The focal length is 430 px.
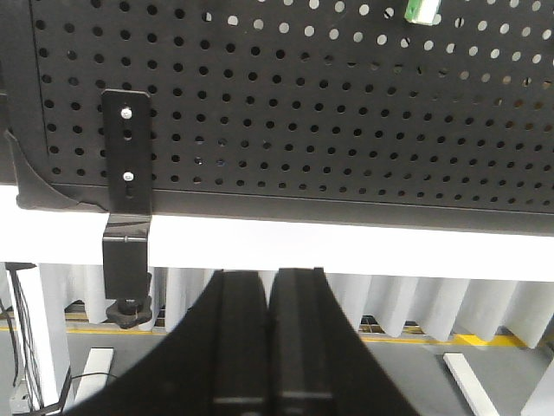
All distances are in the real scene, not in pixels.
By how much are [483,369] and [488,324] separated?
0.477ft

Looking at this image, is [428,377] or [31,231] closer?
[31,231]

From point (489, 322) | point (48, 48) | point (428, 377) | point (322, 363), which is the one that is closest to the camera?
point (322, 363)

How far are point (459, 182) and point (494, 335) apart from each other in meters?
1.405

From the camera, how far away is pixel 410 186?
1.087 feet

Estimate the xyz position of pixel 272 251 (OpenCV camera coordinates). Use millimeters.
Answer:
(4, 47, 322)

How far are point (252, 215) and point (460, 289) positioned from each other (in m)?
1.186

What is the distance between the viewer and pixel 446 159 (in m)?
0.322

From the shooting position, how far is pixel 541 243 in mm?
365

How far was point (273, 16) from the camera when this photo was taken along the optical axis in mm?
263

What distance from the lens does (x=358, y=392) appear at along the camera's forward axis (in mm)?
68

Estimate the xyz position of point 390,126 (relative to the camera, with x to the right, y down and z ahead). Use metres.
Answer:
(0.088, -0.044, 0.305)

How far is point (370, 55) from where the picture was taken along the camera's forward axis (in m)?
0.279

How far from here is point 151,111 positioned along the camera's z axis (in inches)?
11.28

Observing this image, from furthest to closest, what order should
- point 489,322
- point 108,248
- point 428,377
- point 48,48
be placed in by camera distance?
point 489,322, point 428,377, point 108,248, point 48,48

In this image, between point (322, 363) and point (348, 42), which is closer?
point (322, 363)

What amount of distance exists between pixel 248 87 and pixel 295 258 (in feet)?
0.433

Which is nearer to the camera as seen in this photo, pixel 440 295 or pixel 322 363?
pixel 322 363

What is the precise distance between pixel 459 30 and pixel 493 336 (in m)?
1.448

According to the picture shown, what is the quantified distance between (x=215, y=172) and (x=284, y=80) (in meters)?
0.082

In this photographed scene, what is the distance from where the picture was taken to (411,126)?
1.004 feet

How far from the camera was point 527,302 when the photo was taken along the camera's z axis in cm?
140.7

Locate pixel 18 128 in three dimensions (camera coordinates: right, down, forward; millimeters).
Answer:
(-163, -40, 283)
